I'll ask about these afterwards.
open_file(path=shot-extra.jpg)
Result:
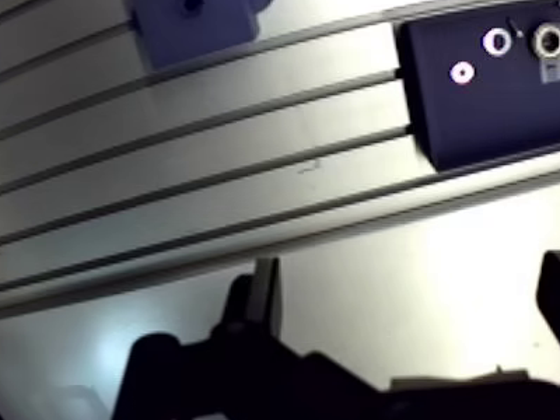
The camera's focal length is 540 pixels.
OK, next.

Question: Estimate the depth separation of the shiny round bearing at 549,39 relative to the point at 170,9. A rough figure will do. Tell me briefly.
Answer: Depth difference is 6 cm.

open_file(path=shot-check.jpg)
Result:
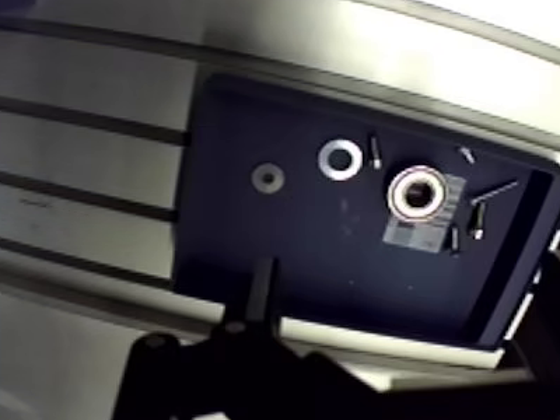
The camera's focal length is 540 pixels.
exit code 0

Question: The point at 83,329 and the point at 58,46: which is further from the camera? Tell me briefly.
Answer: The point at 83,329 is farther.

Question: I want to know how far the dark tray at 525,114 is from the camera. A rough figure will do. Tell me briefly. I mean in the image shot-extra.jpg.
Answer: The depth is 43 cm.

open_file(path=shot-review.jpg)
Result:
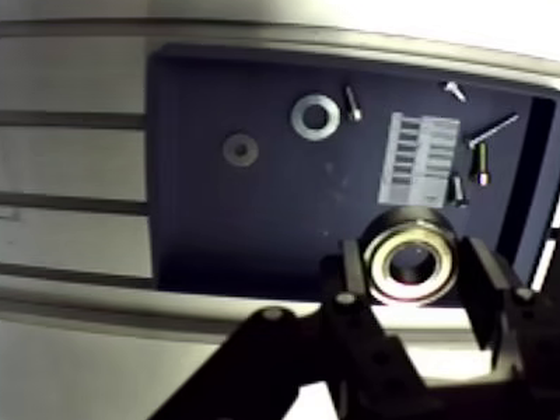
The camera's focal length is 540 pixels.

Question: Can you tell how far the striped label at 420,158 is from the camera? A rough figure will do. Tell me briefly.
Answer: It's roughly 27 cm from the lens.

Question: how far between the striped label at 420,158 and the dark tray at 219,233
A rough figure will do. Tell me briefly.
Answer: It comes to 11 cm.

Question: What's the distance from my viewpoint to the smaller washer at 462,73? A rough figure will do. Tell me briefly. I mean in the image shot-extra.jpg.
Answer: 42 cm, roughly.

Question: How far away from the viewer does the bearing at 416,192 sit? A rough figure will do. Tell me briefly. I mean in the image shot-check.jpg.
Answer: I'd estimate 30 cm.

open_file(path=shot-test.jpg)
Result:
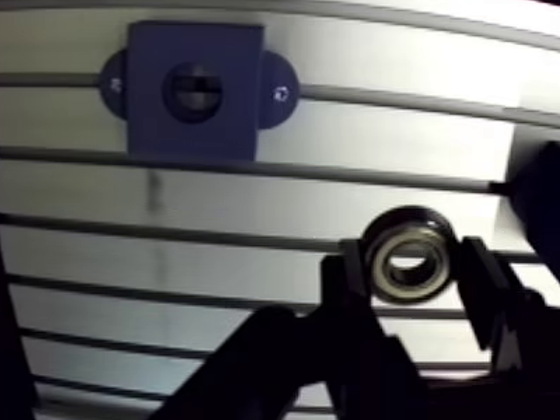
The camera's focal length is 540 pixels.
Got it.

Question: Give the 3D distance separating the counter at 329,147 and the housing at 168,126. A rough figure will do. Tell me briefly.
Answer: 10 cm

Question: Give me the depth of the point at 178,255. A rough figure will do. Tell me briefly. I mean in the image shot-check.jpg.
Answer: I'd estimate 30 cm.

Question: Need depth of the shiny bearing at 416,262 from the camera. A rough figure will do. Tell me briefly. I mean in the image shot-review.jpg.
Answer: Around 18 cm.

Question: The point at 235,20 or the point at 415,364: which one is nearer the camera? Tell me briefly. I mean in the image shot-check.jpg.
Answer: The point at 235,20 is the nearer one.

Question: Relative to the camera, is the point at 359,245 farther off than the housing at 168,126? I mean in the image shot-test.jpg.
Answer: No

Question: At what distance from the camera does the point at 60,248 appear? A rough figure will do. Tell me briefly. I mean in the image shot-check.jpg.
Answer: 33 cm.

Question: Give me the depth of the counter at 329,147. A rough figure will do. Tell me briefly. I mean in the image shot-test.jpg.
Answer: The depth is 32 cm.

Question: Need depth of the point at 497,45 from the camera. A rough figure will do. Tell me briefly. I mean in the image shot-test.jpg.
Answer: The camera is 29 cm from the point at 497,45.

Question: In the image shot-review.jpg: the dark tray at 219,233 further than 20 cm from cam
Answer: Yes

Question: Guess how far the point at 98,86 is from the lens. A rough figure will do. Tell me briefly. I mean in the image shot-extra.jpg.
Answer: Approximately 43 cm.

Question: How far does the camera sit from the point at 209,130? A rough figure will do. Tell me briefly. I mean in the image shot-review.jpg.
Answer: I'd say 27 cm.

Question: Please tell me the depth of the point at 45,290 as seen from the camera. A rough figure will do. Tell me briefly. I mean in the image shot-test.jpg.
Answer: That's 37 cm.

